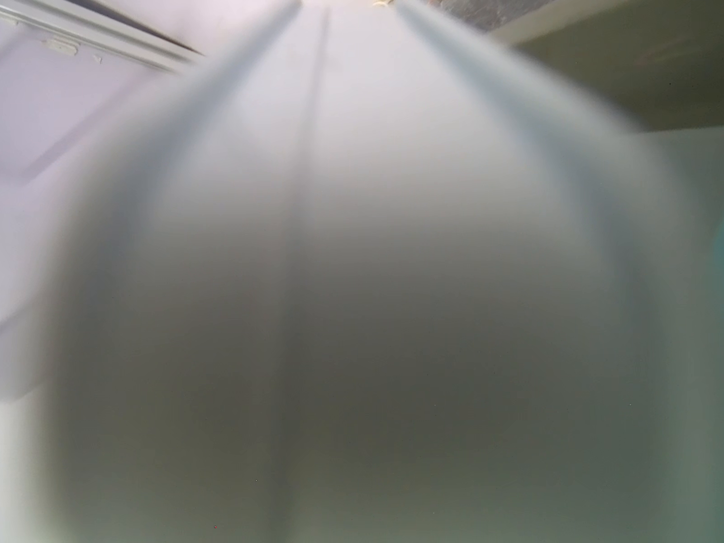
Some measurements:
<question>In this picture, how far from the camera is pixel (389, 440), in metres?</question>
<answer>~0.082 metres.</answer>
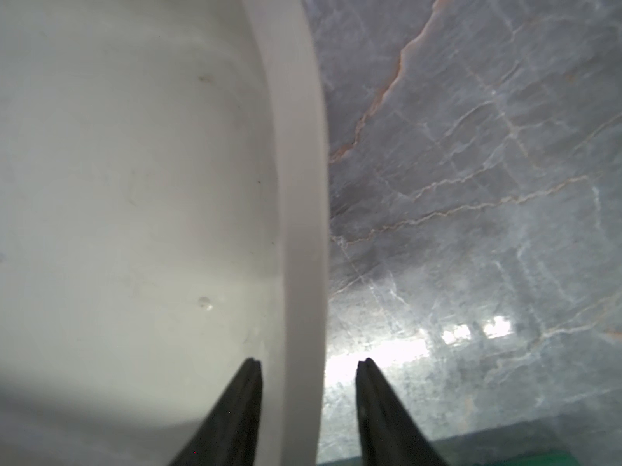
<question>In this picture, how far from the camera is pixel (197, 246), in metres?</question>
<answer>~0.118 metres.</answer>
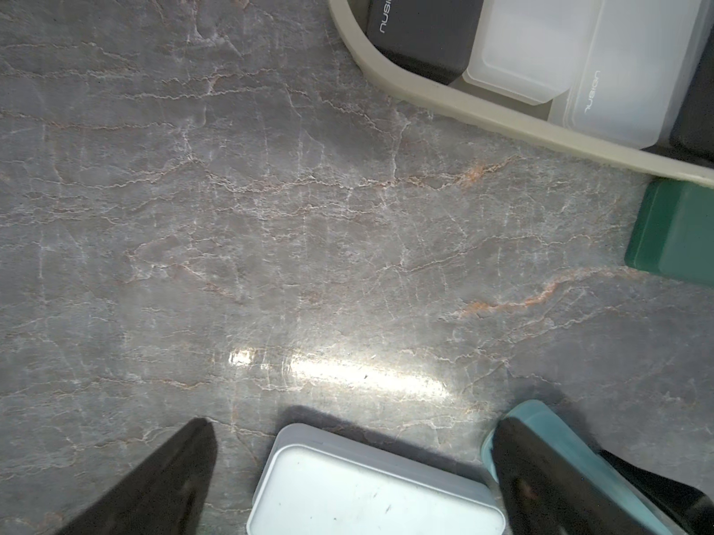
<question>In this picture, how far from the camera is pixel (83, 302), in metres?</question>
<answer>~0.217 metres.</answer>
